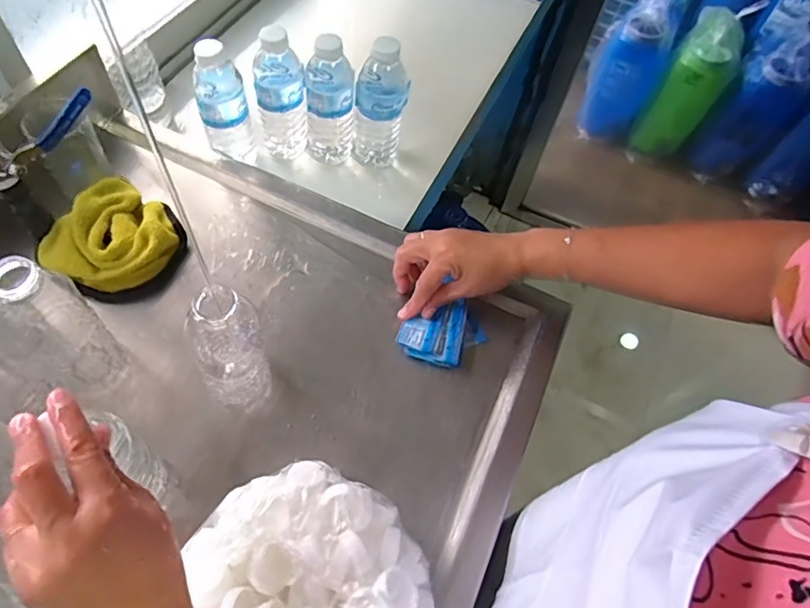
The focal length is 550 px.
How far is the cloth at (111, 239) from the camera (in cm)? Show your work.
Opposite edges: (64, 214), (169, 280)
True span ≈ 13.1 cm
Apparent span = sqrt((169 - 64)^2 + (280 - 214)^2) = 124 px
Depth = focal length * true span / apparent span = 550 * 13.1 / 124 = 58.1 cm
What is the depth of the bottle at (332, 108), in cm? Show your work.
Opposite edges: (329, 33), (329, 163)
True span ≈ 15.9 cm
Apparent span = 163 - 33 = 130 px
Depth = focal length * true span / apparent span = 550 * 15.9 / 130 = 67.3 cm
